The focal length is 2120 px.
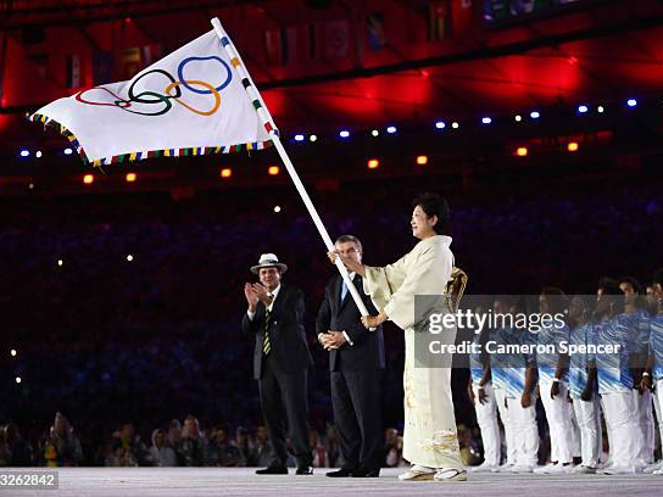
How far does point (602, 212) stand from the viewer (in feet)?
115

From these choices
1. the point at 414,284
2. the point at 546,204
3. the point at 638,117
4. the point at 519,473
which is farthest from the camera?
the point at 546,204

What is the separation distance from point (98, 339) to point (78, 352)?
33.7 inches

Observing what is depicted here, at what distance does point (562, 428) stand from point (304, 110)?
65.2ft

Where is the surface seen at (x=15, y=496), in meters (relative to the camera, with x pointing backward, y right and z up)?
(-8.02, -1.19, -0.94)

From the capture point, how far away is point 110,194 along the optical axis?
131 ft

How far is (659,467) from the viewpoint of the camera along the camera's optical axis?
583 inches

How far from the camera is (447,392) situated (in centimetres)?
1132

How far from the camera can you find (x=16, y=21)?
113 feet

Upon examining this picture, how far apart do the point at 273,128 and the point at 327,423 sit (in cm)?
1377

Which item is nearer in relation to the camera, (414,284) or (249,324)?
(414,284)

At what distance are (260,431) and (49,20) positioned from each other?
11.2 metres

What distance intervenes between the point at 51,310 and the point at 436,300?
2412 cm

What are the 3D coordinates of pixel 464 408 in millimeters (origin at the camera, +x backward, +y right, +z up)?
(-29440, 1851, -2223)

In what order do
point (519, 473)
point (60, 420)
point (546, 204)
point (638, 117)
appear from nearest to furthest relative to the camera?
1. point (519, 473)
2. point (60, 420)
3. point (638, 117)
4. point (546, 204)

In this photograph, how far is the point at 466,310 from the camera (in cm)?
1776

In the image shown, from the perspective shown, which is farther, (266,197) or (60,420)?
(266,197)

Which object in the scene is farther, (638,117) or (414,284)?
(638,117)

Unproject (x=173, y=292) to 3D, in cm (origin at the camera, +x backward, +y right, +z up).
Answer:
(-3596, -267, -75)

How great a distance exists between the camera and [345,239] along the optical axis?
14031 mm

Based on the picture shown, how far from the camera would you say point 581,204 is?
35.5m

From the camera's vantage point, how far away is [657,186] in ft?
113

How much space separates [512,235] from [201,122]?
22.7 meters
